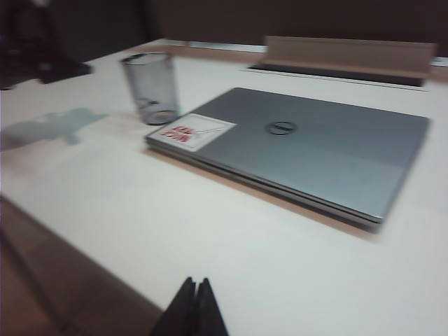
To be level with the white-and-red sticker at (193, 131), the gripper must still advance 353 mm.
In the gripper's forward direction, the gap from the tips to the laptop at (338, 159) measures 252 mm.
The lateral offset of the cup from the gripper fingertips is 117 mm left.
Relative to the jaws, the side-to-side position of the laptop is 128 mm right.
With respect to the gripper tips, the lateral displacement of the white-and-red sticker at (193, 131) is 48 mm left.
To be level with the cup, the gripper must still advance 421 mm.
